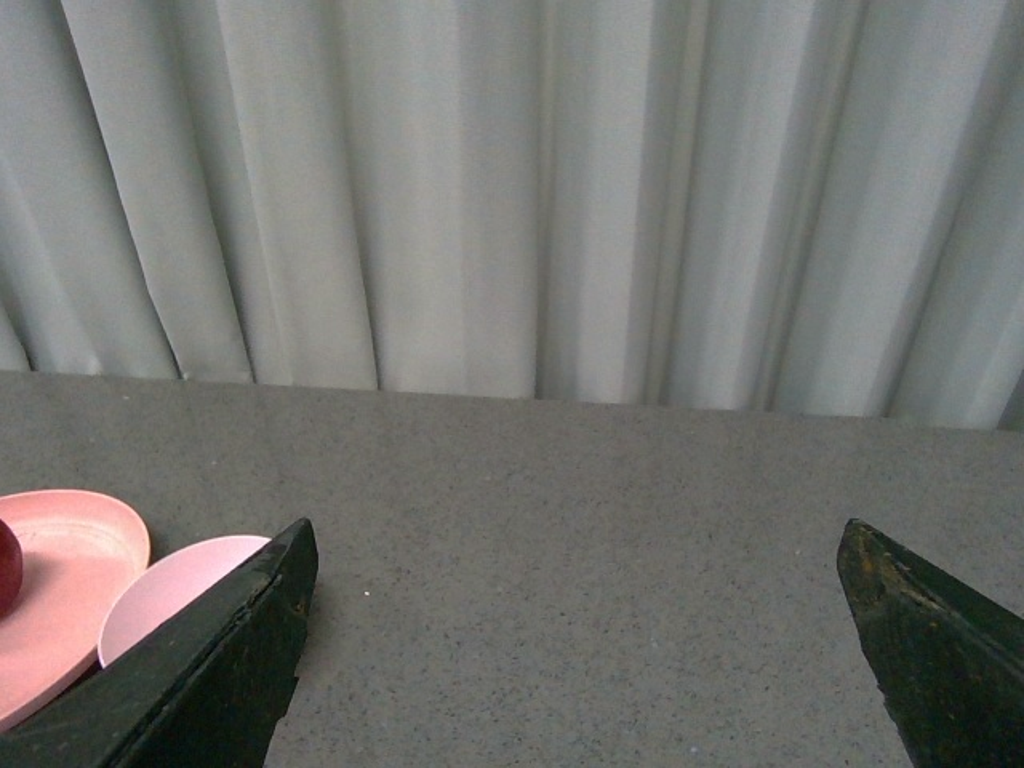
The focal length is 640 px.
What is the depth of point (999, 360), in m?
0.61
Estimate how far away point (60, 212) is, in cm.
60.7
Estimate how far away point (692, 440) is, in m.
0.62
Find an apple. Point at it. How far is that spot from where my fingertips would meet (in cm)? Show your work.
Where the fingertips would meet: pixel (562, 535), depth: about 10.0 cm
Apple: pixel (8, 543), depth: about 43.2 cm
Ahead = object depth - fingertip depth = 43.2 - 10.0 = 33.2 cm
Right of the fingertips: about -35.3 cm
Down from the fingertips: about 8.1 cm
Straight-line distance = sqrt(ahead^2 + right^2 + down^2) = sqrt(33.2^2 + (-35.3)^2 + 8.1^2) = 49.1 cm
